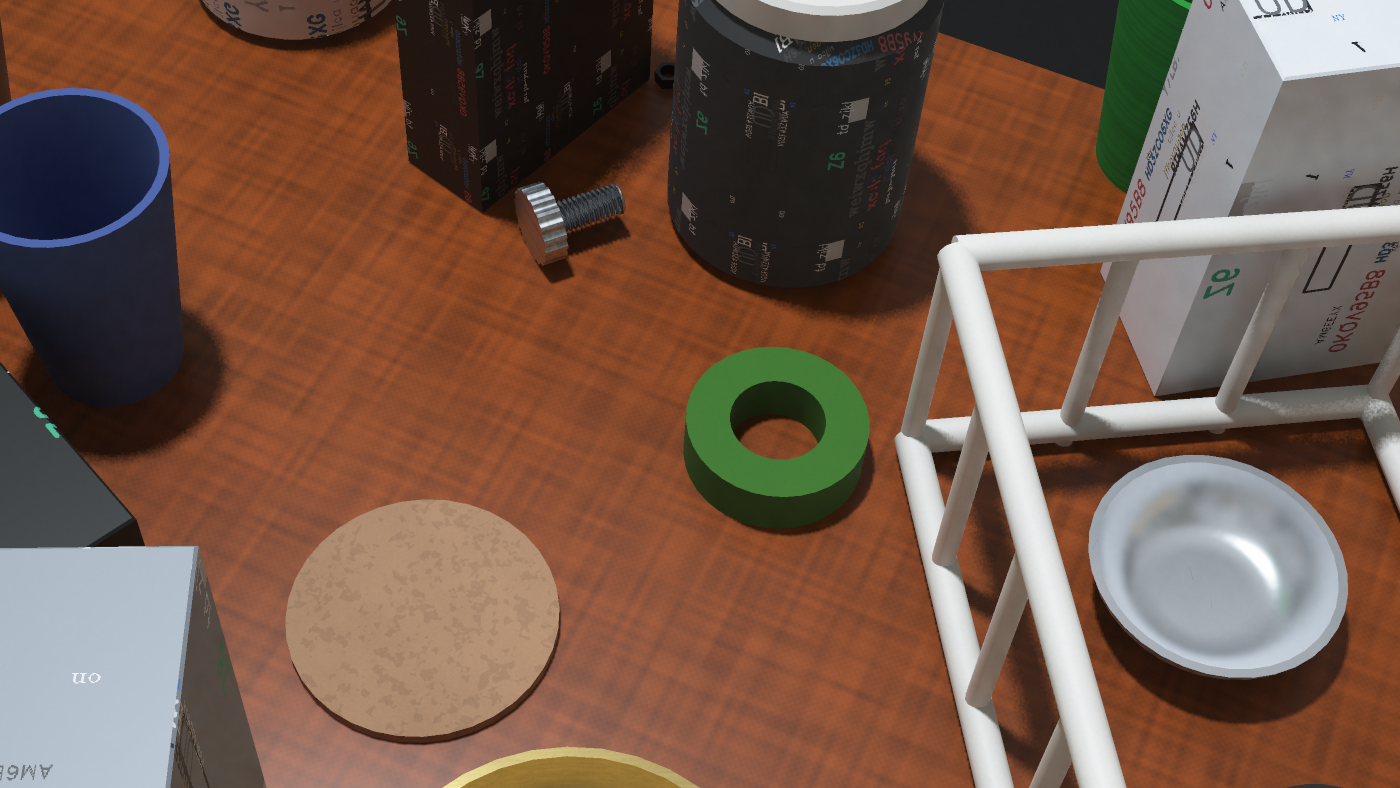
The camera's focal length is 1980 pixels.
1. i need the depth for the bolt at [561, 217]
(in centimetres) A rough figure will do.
70 cm
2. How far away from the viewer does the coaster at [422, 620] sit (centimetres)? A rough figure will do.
62 cm
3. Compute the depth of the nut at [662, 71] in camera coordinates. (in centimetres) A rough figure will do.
77 cm
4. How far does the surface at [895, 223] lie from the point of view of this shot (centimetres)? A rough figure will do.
72 cm
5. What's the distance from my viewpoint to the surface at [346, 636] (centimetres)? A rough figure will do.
62 cm
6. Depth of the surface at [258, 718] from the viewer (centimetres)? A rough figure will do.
60 cm
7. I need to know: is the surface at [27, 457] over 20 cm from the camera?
Yep
